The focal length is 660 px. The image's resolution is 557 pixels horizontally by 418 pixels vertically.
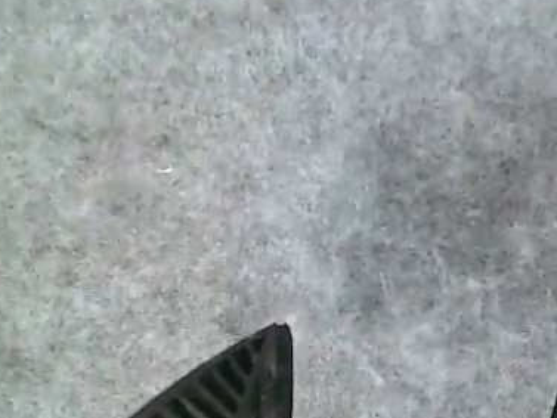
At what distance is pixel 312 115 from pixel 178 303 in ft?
0.185

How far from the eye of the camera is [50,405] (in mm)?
175

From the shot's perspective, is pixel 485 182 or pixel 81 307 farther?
pixel 81 307

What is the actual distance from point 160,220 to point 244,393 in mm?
66

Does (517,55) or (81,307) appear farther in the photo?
(81,307)

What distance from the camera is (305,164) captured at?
15.7 centimetres

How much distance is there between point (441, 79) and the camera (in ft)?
0.489

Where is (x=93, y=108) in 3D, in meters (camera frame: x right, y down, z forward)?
(-0.043, -0.023, 0.164)

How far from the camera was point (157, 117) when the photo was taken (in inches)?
6.36

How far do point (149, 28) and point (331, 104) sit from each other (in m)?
0.045

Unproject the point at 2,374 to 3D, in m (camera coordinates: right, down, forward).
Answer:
(-0.070, 0.042, 0.176)

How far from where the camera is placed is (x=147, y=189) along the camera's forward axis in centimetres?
16.4

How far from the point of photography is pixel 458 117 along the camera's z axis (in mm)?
149

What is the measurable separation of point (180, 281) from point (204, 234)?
13 millimetres

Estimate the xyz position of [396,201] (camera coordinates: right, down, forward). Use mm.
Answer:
(28, -2, 154)

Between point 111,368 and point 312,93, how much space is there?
0.084m

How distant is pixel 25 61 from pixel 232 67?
4.9 centimetres

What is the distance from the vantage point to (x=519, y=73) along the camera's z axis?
14.6 centimetres

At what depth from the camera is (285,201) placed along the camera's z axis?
6.24 inches

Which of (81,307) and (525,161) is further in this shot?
(81,307)

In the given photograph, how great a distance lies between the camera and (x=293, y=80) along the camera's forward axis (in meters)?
0.155
